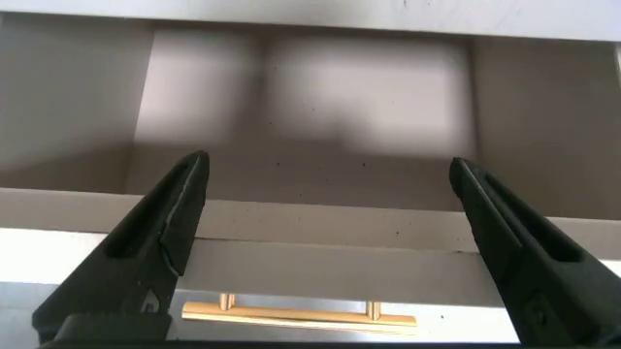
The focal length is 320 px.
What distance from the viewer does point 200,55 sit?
31.9cm

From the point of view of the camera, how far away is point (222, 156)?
0.986ft

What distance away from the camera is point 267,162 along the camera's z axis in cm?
29.8

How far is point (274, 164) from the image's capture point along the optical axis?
298mm

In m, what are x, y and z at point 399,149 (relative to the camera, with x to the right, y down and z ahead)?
(0.084, -0.021, 0.296)

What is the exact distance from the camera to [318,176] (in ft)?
0.965

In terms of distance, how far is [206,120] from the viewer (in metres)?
0.311

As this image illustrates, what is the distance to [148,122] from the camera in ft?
1.032

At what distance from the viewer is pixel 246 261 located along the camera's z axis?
0.121 meters

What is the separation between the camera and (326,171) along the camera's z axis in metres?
0.293
